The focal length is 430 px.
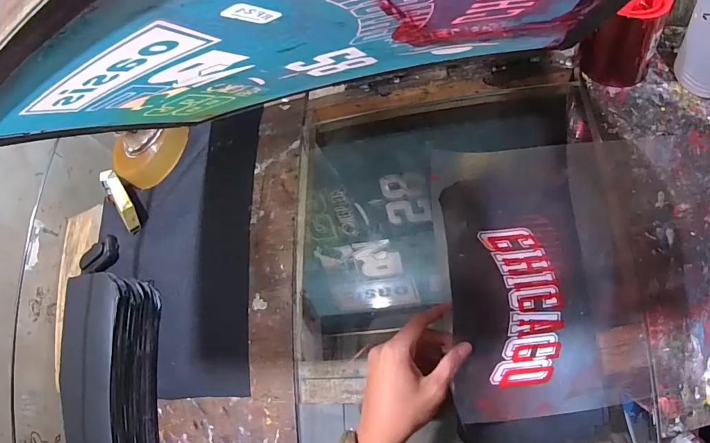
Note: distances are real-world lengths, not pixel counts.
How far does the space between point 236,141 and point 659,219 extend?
23.46 inches

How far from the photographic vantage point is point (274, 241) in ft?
1.817

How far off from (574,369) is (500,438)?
0.346ft

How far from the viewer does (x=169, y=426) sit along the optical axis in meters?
0.522

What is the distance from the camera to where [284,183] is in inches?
22.88

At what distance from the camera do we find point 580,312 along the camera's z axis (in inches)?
15.65

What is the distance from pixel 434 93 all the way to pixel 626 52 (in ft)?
0.901

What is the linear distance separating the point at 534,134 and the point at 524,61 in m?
0.112

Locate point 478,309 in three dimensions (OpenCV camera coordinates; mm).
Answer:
(126, 91, 423)

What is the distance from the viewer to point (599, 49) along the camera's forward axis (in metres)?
0.449

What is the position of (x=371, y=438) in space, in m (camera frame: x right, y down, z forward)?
(0.007, 0.194, 0.353)

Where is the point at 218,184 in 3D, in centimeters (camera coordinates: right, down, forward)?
(-20.7, -5.5, 62.5)

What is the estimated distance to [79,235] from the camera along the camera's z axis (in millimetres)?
735

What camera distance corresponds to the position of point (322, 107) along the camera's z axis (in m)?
0.637

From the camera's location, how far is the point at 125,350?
0.512m

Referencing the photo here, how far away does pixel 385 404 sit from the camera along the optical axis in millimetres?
359
